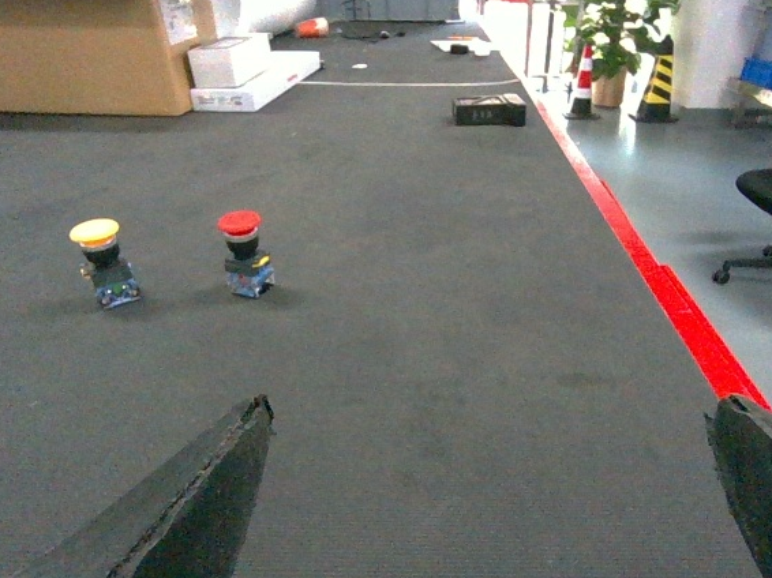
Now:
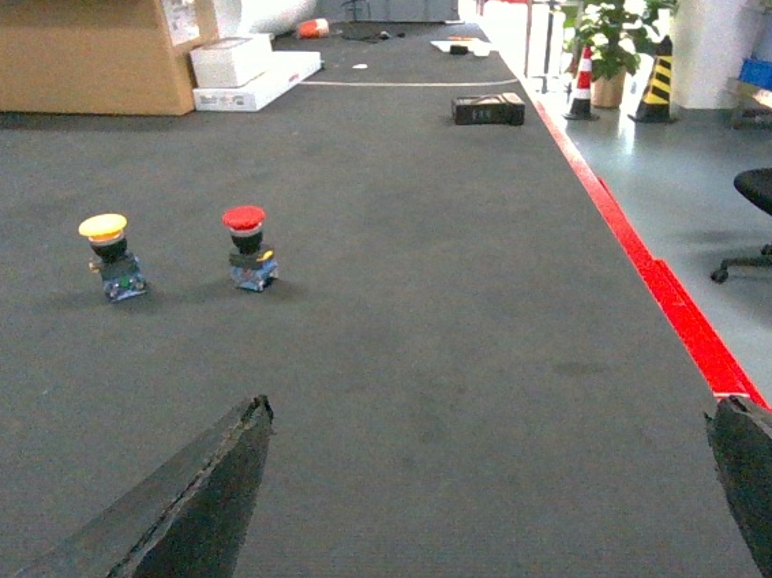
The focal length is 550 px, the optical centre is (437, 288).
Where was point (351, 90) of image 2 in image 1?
[350, 90]
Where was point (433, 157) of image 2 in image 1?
[433, 158]
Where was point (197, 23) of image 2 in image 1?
[194, 23]
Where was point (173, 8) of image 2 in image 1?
[170, 7]
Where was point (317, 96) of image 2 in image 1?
[316, 96]
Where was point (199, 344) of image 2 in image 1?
[193, 352]
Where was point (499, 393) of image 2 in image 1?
[502, 404]
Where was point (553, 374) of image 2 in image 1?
[556, 384]
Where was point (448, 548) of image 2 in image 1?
[448, 570]
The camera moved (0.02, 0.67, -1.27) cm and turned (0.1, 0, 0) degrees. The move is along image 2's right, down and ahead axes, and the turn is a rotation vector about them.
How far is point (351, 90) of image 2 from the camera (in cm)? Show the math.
In image 1: (350, 90)
Lens distortion: small
With the camera's turn undone = (350, 90) rotated by (-0.1, 0, 0) degrees = (350, 91)
Disparity in x = 350 - 351 = -1 px, too small to triangulate
Depth ≈ 139.5 cm
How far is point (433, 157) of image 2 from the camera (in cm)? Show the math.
In image 1: (433, 158)
Lens distortion: small
With the camera's turn undone = (433, 158) rotated by (-0.1, 0, 0) degrees = (433, 159)
Disparity in y = 159 - 157 = 2 px, too small to triangulate
Depth ≈ 94.4 cm
